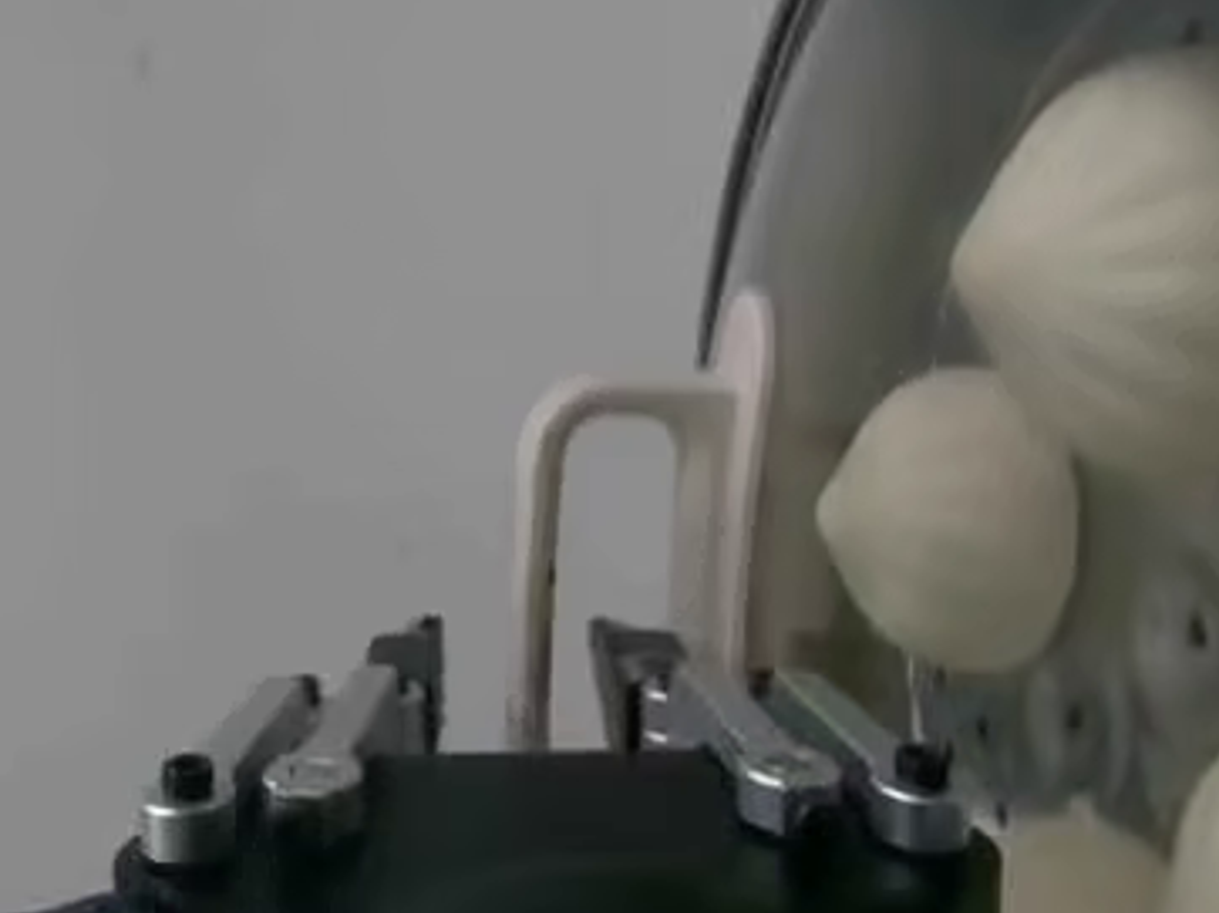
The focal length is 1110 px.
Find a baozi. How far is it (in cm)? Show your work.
Location: (947, 503)
Endpoints: (866, 425), (1053, 632)
Span in the image = sqrt((1053 - 866)^2 + (632 - 425)^2) = 279 px
True span ≈ 6.4 cm
Depth = focal length * true span / span in the image = 1110 * 6.4 / 279 = 25.5 cm
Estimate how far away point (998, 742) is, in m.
0.289
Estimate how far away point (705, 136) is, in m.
0.510
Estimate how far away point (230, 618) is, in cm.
54.3
